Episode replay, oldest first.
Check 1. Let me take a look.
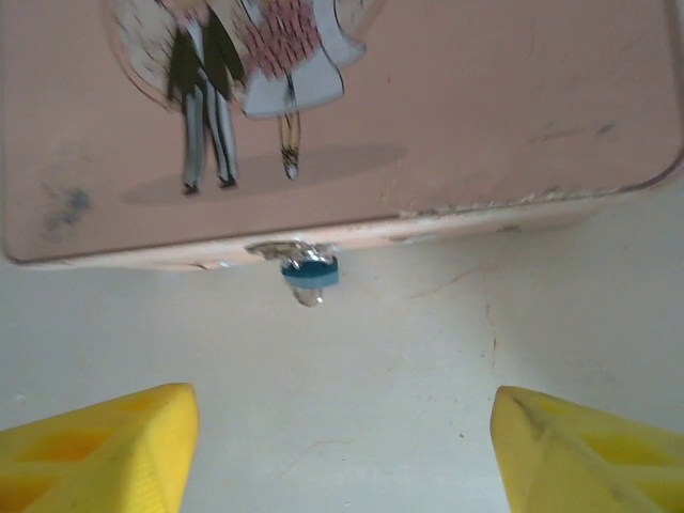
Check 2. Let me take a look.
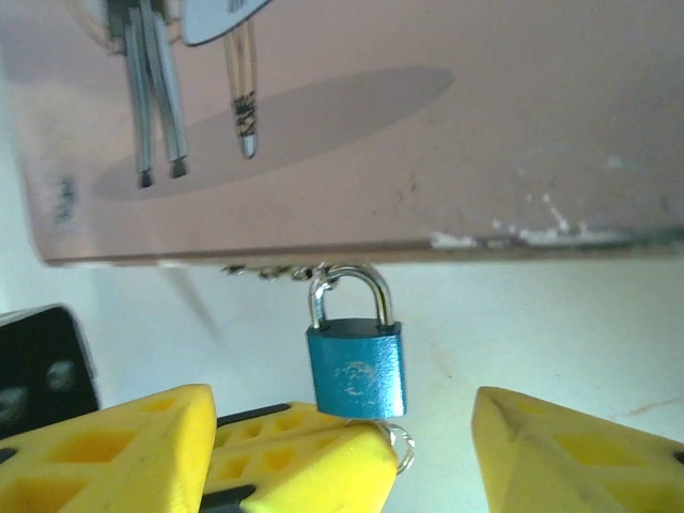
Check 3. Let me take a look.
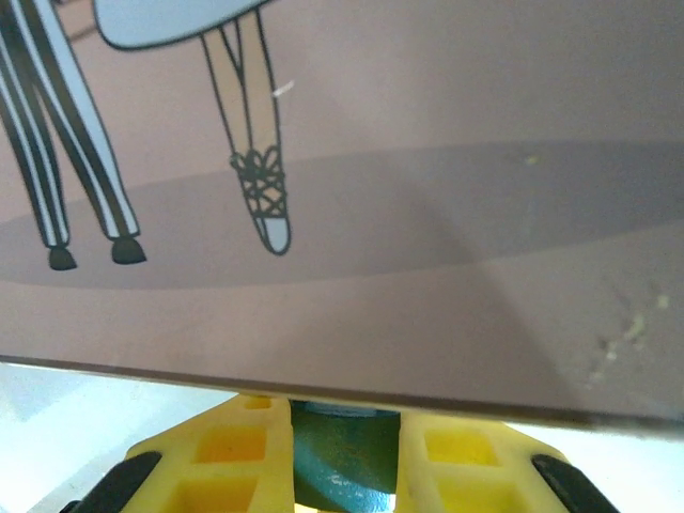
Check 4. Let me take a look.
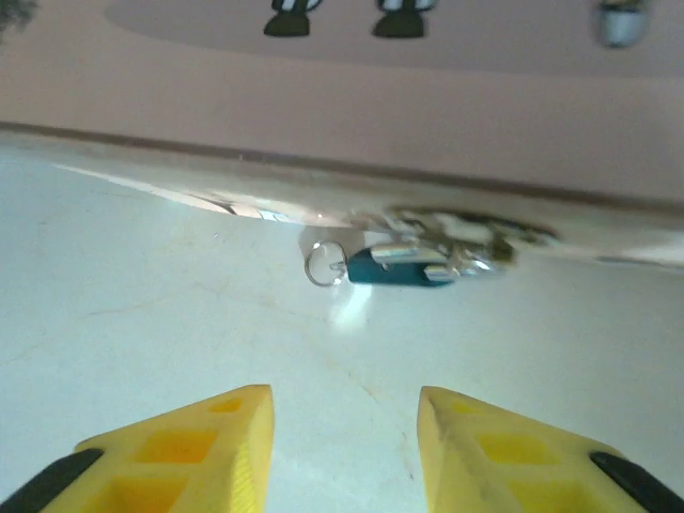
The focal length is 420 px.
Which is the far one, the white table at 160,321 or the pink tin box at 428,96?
The white table is deeper.

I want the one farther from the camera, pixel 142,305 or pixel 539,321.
That's pixel 142,305.

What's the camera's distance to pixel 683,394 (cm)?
11.3 centimeters, roughly.

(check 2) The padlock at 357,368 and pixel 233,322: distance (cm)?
Estimated: 14.0 centimeters.

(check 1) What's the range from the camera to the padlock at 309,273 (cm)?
It's about 19.5 centimeters away.

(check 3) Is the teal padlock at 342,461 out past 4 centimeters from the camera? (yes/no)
yes

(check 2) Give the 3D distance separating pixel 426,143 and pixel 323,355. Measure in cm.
It's about 6.1 centimeters.

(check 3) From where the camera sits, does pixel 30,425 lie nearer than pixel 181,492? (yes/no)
no

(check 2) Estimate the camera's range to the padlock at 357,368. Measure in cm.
The depth is 10.3 centimeters.

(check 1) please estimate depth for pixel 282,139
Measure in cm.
Approximately 13.8 centimeters.

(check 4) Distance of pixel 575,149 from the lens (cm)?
It's about 4.6 centimeters away.

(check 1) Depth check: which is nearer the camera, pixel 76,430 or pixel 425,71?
Pixel 76,430, I think.

